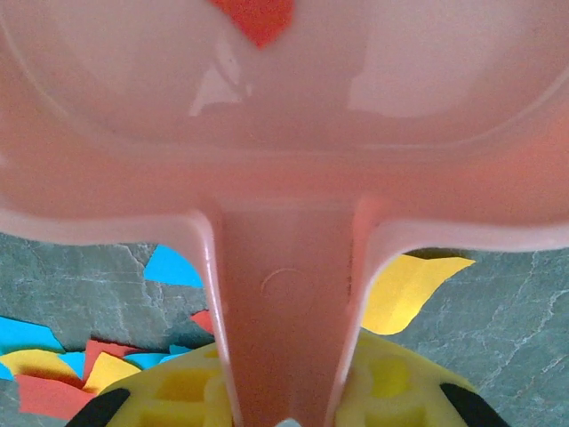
farthest of the point at [83, 398] and the point at [404, 97]	point at [83, 398]
farthest of the point at [237, 343] and the point at [82, 318]	point at [82, 318]
range to the point at [163, 114] (centimetres)	8.2
straight-line distance the point at [83, 398] to the point at [404, 97] (centimetres)	23.5
